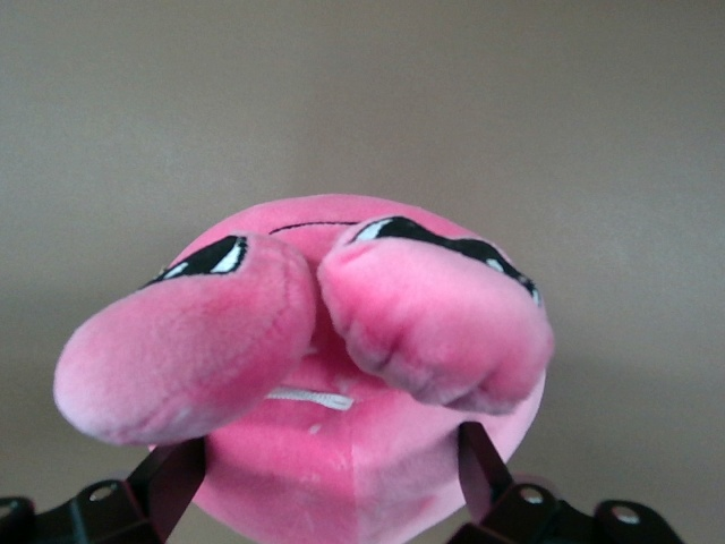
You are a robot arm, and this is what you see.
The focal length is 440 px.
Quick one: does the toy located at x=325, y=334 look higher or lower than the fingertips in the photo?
Higher.
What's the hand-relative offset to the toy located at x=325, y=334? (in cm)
Left 0.1cm, up 4.6cm, back 3.2cm.
